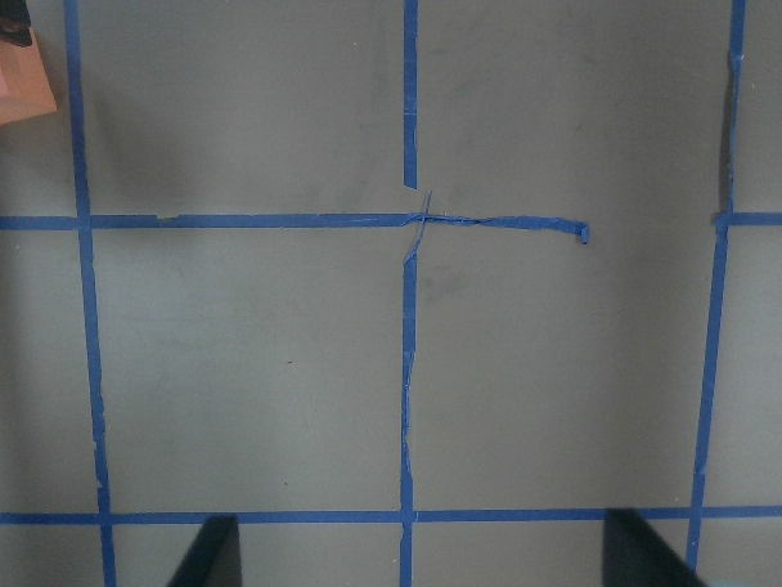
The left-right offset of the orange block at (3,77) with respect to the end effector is 24.6 centimeters left.
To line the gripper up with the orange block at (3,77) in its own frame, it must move 18.1 centimeters up.
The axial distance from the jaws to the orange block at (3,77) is 23.0 centimeters.
